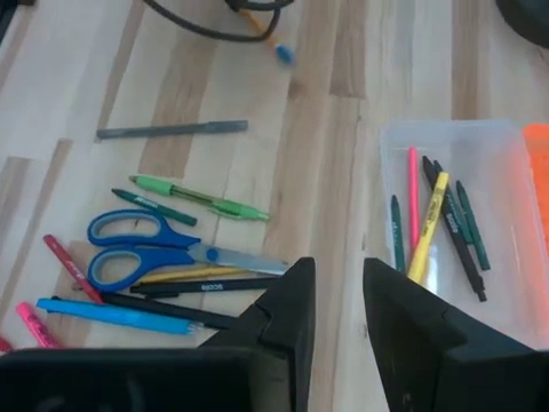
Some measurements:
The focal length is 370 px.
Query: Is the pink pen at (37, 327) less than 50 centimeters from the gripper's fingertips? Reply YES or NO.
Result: YES
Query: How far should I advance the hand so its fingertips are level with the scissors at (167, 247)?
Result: 20.6 centimeters
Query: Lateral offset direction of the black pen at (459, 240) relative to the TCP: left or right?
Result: Right
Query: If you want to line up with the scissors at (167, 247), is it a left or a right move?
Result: Left
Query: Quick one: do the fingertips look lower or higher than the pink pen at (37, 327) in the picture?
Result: Higher
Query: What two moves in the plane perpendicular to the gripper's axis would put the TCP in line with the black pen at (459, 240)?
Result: 13.2 centimeters to the right; 9.1 centimeters down
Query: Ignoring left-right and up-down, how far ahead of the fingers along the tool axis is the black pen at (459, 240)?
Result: 21.3 centimeters
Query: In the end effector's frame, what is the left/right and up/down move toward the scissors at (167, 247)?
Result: 13.4 centimeters to the left; 9.5 centimeters down
